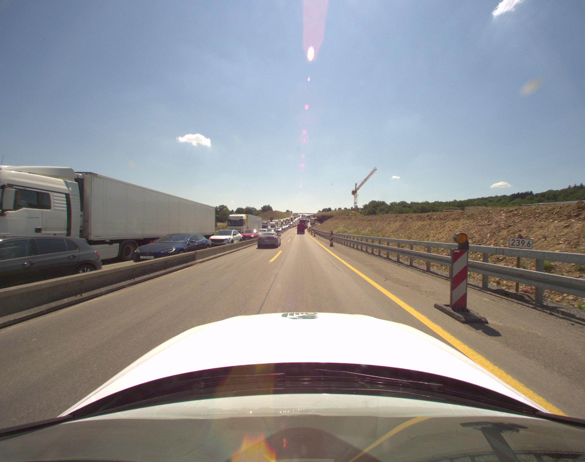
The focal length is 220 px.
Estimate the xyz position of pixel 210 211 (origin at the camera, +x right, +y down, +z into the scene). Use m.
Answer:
(-8.40, -1.81, 21.41)

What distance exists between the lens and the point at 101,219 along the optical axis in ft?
31.5

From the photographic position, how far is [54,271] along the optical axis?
5182 mm

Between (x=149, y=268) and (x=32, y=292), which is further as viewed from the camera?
(x=149, y=268)

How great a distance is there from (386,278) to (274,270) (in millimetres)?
3960

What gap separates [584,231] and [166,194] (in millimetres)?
21702

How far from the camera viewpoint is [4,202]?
7901 mm

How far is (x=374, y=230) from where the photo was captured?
34017 millimetres

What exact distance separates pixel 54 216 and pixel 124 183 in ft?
11.4

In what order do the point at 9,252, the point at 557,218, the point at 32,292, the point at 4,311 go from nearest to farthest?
the point at 4,311
the point at 32,292
the point at 9,252
the point at 557,218

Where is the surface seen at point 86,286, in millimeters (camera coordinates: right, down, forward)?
(-4708, 1262, 4898)

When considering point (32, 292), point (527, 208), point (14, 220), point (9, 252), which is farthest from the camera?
point (527, 208)

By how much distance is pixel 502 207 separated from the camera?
15.9 meters

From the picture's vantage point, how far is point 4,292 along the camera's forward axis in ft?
11.6

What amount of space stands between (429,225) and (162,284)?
23.1m

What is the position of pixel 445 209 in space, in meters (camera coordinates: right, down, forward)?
(16.00, -2.18, 23.56)

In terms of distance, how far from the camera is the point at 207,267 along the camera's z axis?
29.8ft

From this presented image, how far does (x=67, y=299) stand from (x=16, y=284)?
3.56 feet

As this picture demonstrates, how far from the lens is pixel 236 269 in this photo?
8888 mm

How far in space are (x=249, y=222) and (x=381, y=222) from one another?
2182 centimetres

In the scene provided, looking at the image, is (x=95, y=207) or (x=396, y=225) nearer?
(x=95, y=207)

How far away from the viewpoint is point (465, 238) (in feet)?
49.8

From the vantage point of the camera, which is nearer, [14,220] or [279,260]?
[14,220]
